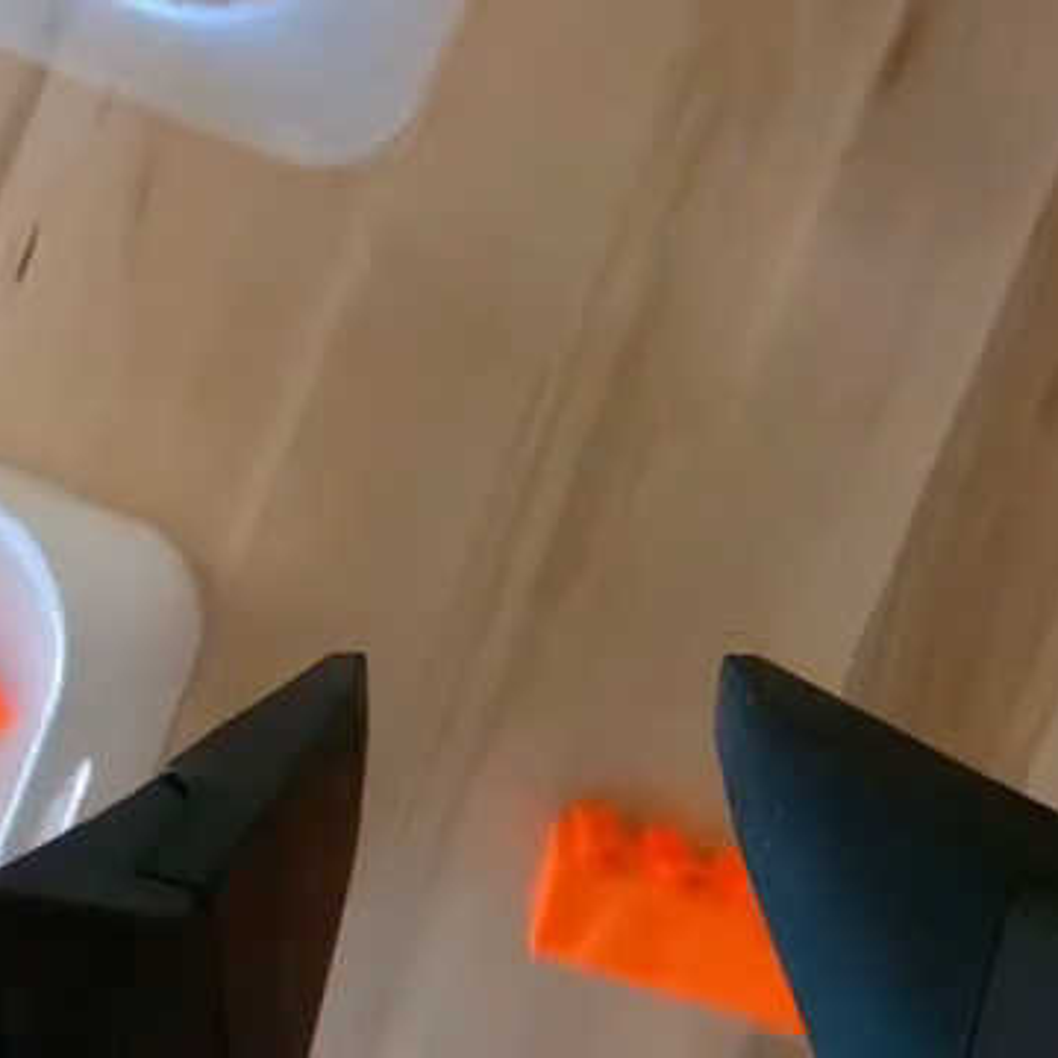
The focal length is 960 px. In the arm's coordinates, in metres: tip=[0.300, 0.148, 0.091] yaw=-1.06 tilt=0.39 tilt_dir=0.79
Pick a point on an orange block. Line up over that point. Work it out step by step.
Orange block: pixel (656, 894)
Spot straight below the gripper: (571, 637)
Error right in the picture: about 0.017 m
Error up in the picture: about -0.046 m
Picture right, in the arm's axes = (cos(yaw), sin(yaw)) = (cos(-1.06), sin(-1.06)) = (0.489, -0.872)
Picture up, in the arm's axes = (-sin(yaw), cos(yaw)) = (0.872, 0.489)
Move = error right * picture right + error up * picture up = 0.017 * (0.489, -0.872) + (-0.046) * (0.872, 0.489) = (-0.032, -0.037) m
Goal = tip + move = (0.300, 0.148) + (-0.032, -0.037) = (0.268, 0.111) m
Length of the move = sqrt((-0.032)^2 + (-0.037)^2) = 0.049 m
Lined up to begin with (within 0.02 m)? 0.049 >= 0.02, so no
